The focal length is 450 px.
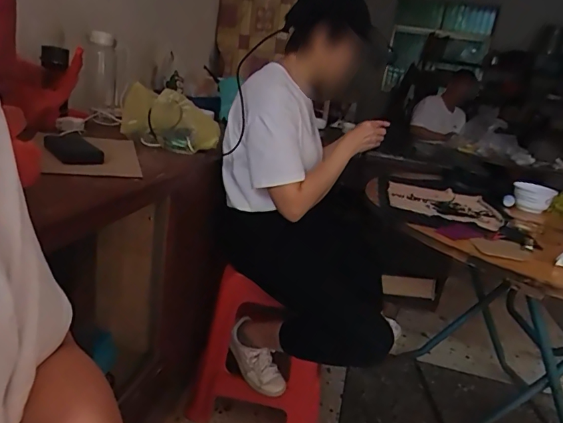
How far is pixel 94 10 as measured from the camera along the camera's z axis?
124.7cm

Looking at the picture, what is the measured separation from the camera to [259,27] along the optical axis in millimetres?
2049

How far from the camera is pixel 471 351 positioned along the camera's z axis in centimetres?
191.5

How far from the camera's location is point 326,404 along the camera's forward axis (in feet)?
4.883

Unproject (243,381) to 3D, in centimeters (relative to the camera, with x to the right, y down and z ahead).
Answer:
(-10.8, 48.4, 127.3)

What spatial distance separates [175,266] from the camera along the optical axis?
1325 mm

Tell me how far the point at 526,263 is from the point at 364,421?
83.8 cm

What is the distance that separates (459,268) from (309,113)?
1819mm

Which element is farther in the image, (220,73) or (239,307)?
(220,73)

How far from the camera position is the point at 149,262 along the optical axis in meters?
1.066

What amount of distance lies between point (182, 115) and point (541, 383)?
45.46 inches

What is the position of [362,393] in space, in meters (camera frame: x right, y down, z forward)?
(0.281, 0.633, 1.554)

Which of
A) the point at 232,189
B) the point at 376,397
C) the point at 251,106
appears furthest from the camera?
the point at 376,397

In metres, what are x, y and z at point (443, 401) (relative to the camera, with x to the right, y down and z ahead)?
(0.588, 0.688, 1.616)

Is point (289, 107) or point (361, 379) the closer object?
point (289, 107)

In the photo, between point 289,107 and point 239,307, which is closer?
point 289,107

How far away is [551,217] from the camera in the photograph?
1.308 metres

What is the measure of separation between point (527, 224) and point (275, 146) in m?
0.649

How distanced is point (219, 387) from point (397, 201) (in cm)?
73.9

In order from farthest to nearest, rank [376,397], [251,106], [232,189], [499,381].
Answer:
[499,381]
[376,397]
[232,189]
[251,106]

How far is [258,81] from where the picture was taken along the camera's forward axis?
101.5 cm

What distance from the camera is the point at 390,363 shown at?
1.691 metres

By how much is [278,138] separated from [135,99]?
0.406m
